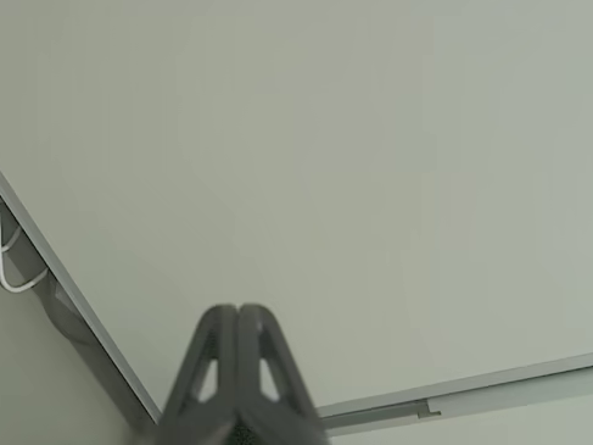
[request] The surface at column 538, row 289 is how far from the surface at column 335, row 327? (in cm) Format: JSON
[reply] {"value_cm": 27.2}
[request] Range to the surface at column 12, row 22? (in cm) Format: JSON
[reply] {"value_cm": 64.2}
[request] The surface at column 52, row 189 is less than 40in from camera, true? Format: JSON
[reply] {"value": true}
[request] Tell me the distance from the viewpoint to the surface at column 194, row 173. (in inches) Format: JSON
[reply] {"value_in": 28.5}
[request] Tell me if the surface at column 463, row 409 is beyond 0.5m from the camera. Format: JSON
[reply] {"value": true}
